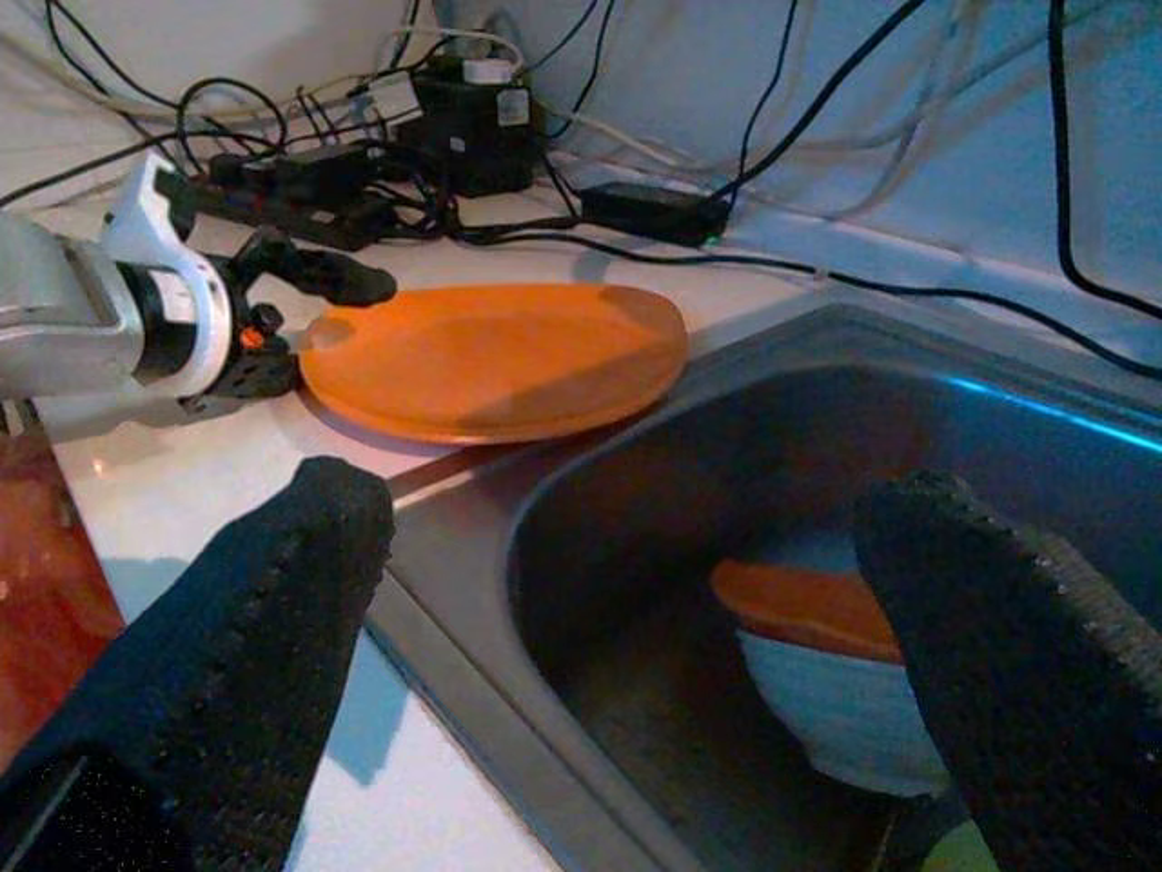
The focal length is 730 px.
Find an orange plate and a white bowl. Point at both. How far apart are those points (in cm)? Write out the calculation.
Orange plate: pixel (478, 364), depth ~ 43.6 cm
White bowl: pixel (848, 707), depth ~ 37.1 cm
Gap in the image plane ~ 26.9 cm
Depth gap = 43.6 - 37.1 = 6.5 cm
Straight-line distance = sqrt(gap in the image plane**2 + depth gap**2) = sqrt(26.9**2 + 6.5**2) = 27.7 cm
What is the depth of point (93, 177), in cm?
71.7
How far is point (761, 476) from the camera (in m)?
0.477
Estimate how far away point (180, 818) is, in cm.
5.7
